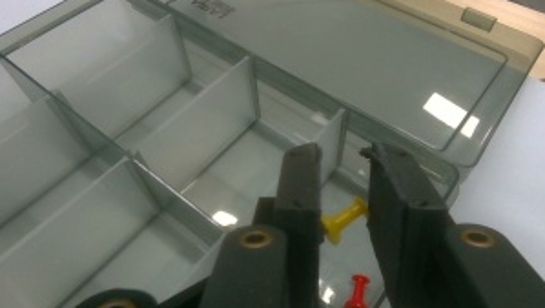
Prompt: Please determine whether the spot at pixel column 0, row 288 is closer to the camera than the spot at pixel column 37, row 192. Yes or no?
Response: yes

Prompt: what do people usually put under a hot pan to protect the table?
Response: a trivet

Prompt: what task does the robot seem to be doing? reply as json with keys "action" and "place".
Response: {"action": "picking up or placing a yellow pushpin", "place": "clear compartment box"}

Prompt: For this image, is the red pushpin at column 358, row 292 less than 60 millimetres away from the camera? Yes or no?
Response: no

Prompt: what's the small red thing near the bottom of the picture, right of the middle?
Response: it's a red pushpin.

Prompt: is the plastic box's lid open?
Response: yes, it's open

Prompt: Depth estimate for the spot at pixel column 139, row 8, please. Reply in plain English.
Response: Roughly 207 millimetres.

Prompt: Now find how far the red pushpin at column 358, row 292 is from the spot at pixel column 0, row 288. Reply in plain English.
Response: Best guess: 117 millimetres.

